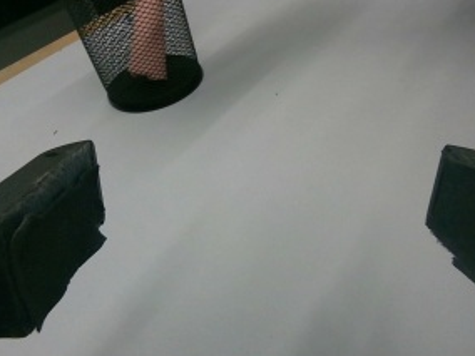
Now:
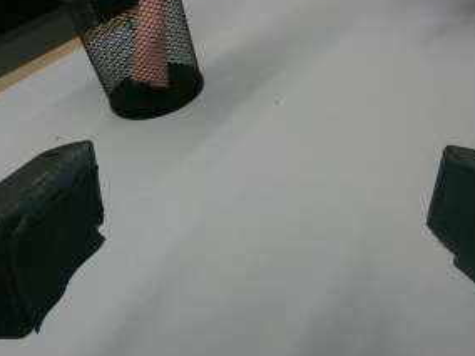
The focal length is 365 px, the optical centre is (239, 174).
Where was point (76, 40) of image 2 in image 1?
[73, 33]
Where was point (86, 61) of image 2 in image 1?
[83, 53]
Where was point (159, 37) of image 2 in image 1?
[157, 28]
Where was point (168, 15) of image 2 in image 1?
[166, 6]
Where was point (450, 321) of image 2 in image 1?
[454, 316]
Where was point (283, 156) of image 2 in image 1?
[284, 149]
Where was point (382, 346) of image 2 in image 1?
[385, 342]
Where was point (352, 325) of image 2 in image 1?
[354, 320]
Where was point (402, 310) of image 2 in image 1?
[405, 305]
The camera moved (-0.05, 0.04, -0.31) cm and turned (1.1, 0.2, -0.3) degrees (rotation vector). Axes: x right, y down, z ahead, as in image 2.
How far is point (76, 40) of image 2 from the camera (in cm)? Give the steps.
Match in image 1: (73, 33)
Lens distortion: small
Without the rotation = (73, 33) rotated by (-1.1, -0.2, 0.3) degrees = (73, 40)
Shift in x = 73 - 76 = -3 px, too small to triangulate
Depth by eye ≈ 49.9 cm
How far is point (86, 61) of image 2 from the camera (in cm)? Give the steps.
Match in image 1: (83, 53)
Lens distortion: small
Without the rotation = (83, 53) rotated by (-1.1, -0.2, 0.3) degrees = (83, 60)
Shift in x = 83 - 86 = -3 px, too small to triangulate
Depth by eye ≈ 40.8 cm
